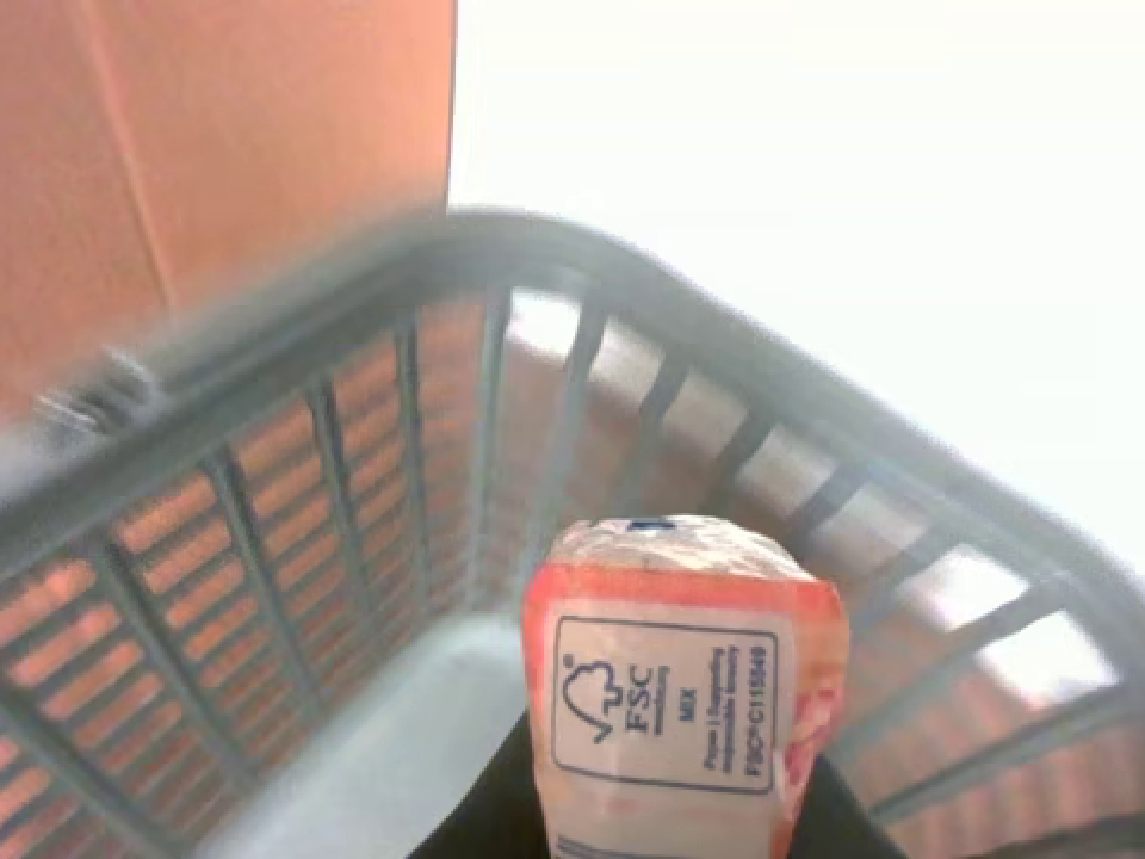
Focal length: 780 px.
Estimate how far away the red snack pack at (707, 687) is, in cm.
6.5
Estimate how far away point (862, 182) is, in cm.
40.7
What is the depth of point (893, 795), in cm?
31.5
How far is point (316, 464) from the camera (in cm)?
26.3
